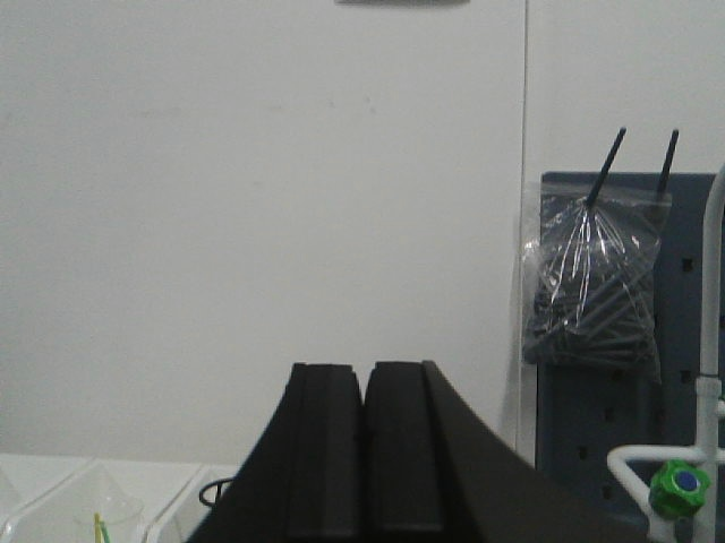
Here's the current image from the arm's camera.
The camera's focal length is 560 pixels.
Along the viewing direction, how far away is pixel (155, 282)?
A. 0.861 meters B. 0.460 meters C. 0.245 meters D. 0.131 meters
A
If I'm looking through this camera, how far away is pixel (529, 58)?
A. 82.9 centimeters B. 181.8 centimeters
A
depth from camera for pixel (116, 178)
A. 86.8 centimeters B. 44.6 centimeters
A
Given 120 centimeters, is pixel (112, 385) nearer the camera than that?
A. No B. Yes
B
